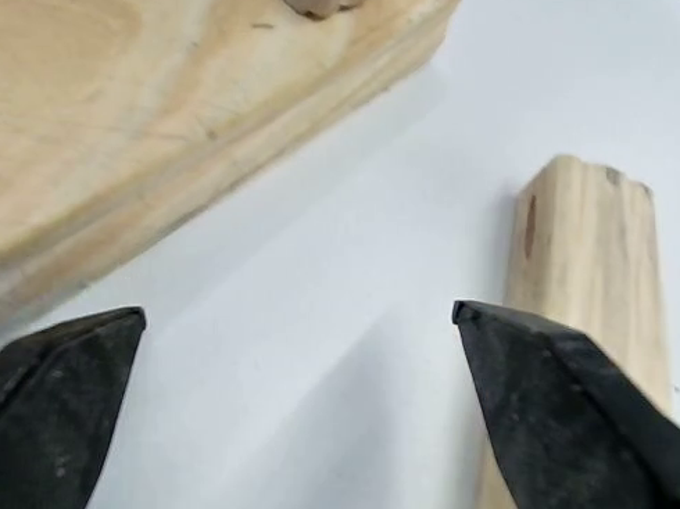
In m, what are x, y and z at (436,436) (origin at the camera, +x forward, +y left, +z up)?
(0.118, -0.027, -0.051)

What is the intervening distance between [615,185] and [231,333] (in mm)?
147

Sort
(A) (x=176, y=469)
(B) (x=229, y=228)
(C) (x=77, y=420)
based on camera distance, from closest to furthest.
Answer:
(C) (x=77, y=420) → (A) (x=176, y=469) → (B) (x=229, y=228)

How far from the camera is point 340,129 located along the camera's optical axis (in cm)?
16.4

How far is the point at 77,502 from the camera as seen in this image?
67 mm

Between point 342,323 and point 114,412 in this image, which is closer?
point 114,412

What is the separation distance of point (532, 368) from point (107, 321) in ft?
0.255

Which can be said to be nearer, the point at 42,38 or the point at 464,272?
the point at 42,38

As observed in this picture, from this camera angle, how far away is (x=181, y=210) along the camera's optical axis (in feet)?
0.380

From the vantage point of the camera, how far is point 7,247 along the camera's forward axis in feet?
0.254

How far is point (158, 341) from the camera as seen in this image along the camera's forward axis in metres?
0.104

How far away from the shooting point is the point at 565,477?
6.3cm

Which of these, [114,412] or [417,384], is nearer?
[114,412]

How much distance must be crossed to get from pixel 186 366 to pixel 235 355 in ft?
0.041

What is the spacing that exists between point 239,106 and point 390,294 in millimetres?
72

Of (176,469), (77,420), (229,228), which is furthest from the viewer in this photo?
(229,228)

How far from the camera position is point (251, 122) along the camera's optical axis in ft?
0.381

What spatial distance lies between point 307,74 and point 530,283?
0.097 meters

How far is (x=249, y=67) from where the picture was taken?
4.80 inches

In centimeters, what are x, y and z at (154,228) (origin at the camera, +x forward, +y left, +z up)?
(11.1, 5.0, 0.7)

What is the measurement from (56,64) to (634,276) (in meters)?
0.179

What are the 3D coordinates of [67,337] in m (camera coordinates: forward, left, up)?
(0.068, 0.046, -0.014)

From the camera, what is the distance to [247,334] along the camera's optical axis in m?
0.113
